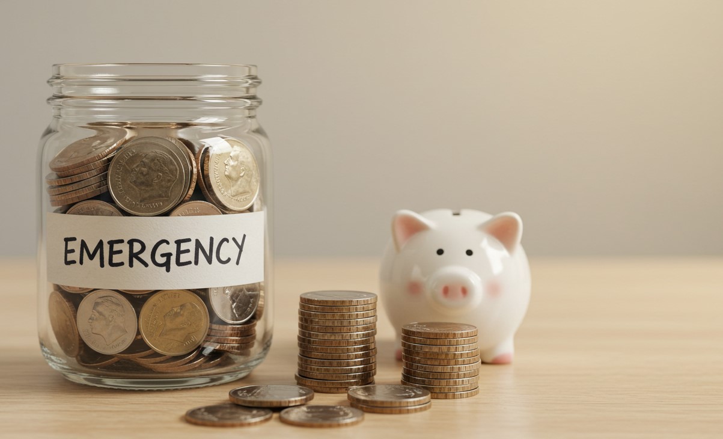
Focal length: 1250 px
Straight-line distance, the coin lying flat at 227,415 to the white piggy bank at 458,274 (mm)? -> roughly 110 mm
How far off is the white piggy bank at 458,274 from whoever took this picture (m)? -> Looks like 0.433 m.
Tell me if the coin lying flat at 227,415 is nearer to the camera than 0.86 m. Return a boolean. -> True
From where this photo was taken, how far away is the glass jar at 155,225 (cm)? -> I'd estimate 37.8 cm.
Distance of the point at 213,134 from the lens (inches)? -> Roughly 15.7 in from the viewpoint.
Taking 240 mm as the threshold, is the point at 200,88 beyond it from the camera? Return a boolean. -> True
